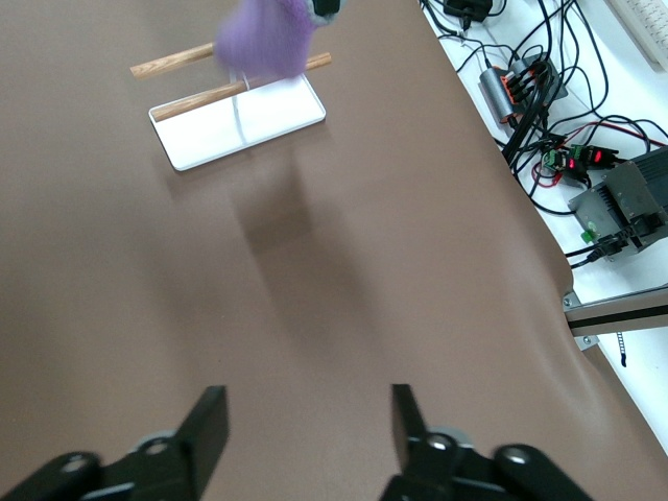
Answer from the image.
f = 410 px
Operator: So how far away from us is point [299, 479] in this picture?
Robot: 47.0 cm
Operator: So how far away from us is point [268, 200] in this picture?
Robot: 57.0 cm
Operator: So how far away from us is point [154, 386] in this picture?
Robot: 47.3 cm
Operator: So how far away from us is point [58, 293] in this picture?
Robot: 48.7 cm
Operator: So how far away from us is point [522, 294] in this picture?
Robot: 59.2 cm
Operator: So how far away from us is point [644, 70] in this picture?
Robot: 80.7 cm
Operator: At what distance from the camera does point [520, 227] appear?
Robot: 62.7 cm
Operator: how far is it point [522, 294] to point [644, 70]
Robot: 59.2 cm
